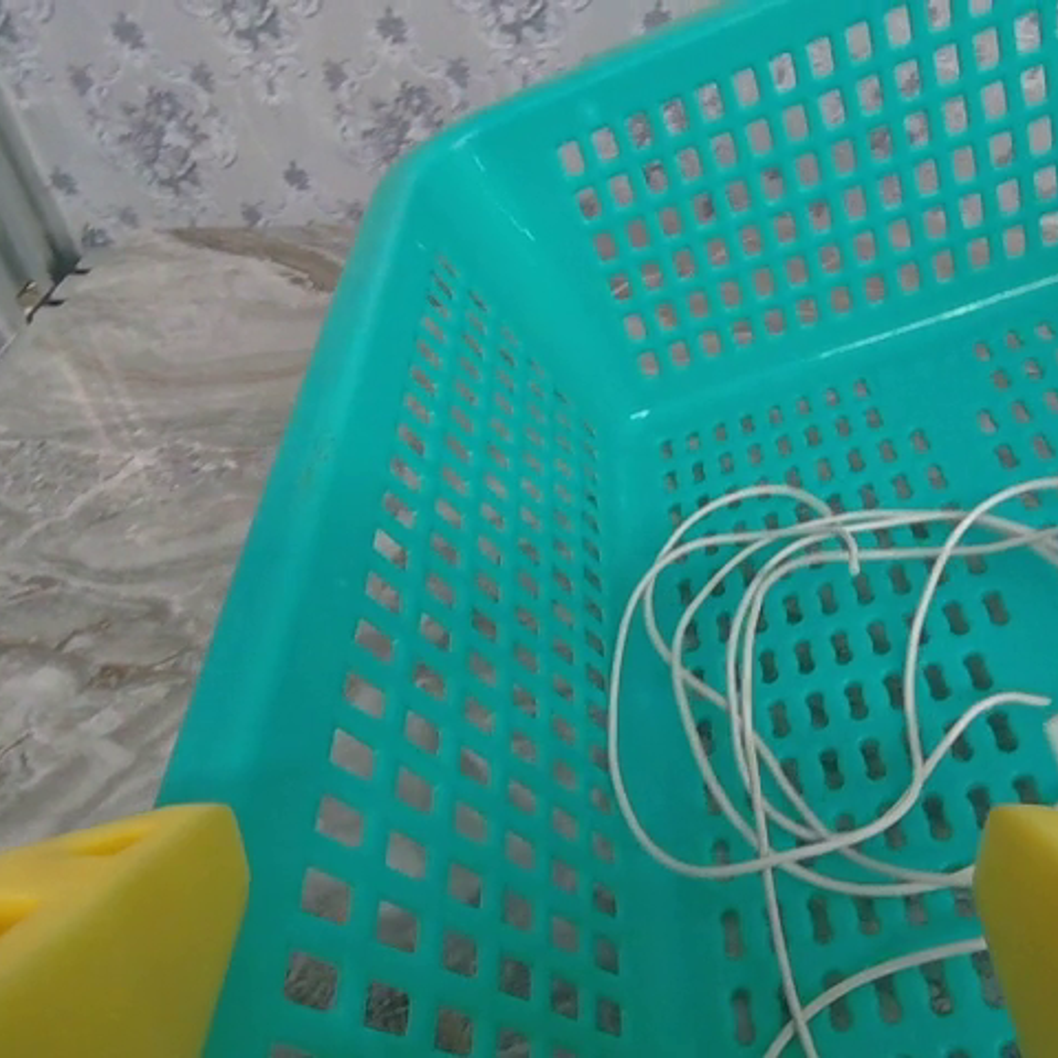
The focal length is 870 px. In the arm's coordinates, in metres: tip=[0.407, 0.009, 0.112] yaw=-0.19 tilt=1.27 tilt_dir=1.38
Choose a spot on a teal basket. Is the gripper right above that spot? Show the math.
Teal basket: pixel (920, 254)
Spot straight below the gripper: below the image
Offset right in the image ≈ 0.090 m
Offset up in the image ≈ 0.192 m
Image right, in the arm's axes = (cos(yaw), sin(yaw)) = (cos(-0.19), sin(-0.19)) = (0.982, -0.189)
Image up, in the arm's axes = (-sin(yaw), cos(yaw)) = (0.189, 0.982)
Move = offset right * image right + offset up * image up = 0.090 * (0.982, -0.189) + 0.192 * (0.189, 0.982) = (0.125, 0.172) m
Target = tip + move = (0.407, 0.009) + (0.125, 0.172) = (0.532, 0.181) m
Length of the move = sqrt(0.125^2 + 0.172^2) = 0.213 m
Lined up (within 0.02 m)? 0.213 >= 0.02, so no
